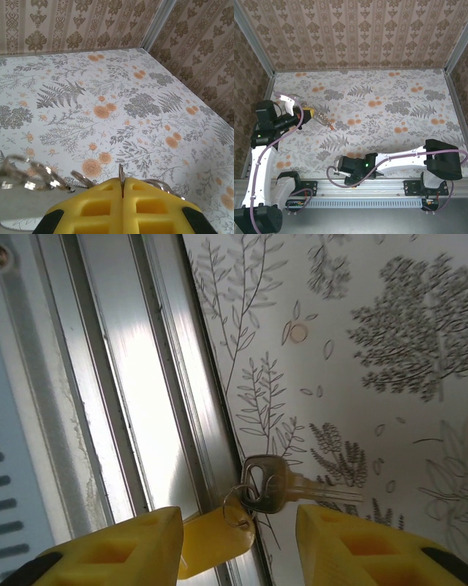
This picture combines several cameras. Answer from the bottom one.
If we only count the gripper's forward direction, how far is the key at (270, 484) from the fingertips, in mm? 28 mm
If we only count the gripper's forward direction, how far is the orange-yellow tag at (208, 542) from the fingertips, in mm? 16 mm
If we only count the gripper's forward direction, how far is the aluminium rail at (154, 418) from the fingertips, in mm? 43 mm
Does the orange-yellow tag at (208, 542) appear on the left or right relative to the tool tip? Left
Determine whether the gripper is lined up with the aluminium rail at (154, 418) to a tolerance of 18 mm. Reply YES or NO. NO
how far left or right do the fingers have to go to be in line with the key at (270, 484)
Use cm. Right 1.4 cm
